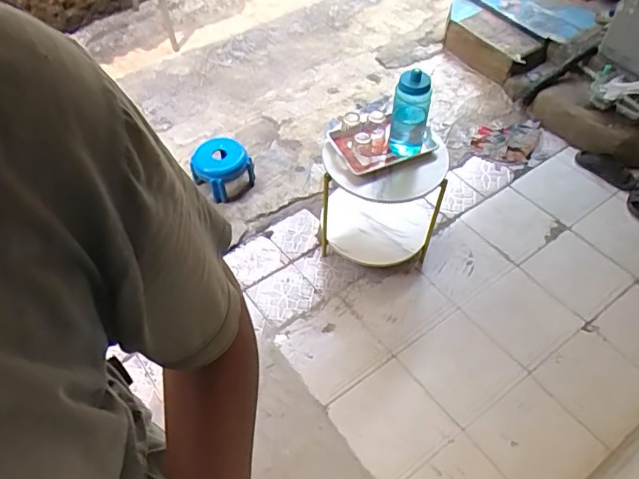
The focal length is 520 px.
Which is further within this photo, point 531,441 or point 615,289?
point 615,289

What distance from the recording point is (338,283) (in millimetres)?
1931

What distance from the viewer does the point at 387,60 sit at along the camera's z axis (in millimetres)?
2671

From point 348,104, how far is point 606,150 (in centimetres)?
114.4

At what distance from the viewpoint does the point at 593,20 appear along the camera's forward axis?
214.6cm

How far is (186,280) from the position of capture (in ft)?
1.14

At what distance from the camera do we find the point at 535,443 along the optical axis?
1.51 meters

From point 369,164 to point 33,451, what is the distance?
150.7cm

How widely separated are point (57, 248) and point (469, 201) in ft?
6.88

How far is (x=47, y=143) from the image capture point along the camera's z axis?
0.22m

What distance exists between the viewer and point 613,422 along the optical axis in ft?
5.09

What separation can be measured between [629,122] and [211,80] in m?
1.99

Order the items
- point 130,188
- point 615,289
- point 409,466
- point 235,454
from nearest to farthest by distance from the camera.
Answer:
1. point 130,188
2. point 235,454
3. point 409,466
4. point 615,289

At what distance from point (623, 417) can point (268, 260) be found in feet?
4.21

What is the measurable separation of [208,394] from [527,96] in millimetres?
2342

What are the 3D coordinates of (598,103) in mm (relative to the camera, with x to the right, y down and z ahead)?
(1164, -565, 2177)

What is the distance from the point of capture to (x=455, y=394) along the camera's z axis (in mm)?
1628

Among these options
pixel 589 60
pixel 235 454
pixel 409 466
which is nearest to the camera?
pixel 235 454

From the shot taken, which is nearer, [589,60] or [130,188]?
[130,188]

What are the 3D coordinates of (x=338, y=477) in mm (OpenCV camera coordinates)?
(54, 664, 1457)

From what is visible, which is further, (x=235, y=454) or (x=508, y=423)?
(x=508, y=423)

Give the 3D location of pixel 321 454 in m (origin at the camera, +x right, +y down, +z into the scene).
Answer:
(0.005, 0.618, 1.501)

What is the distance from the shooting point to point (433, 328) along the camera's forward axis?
1784 mm
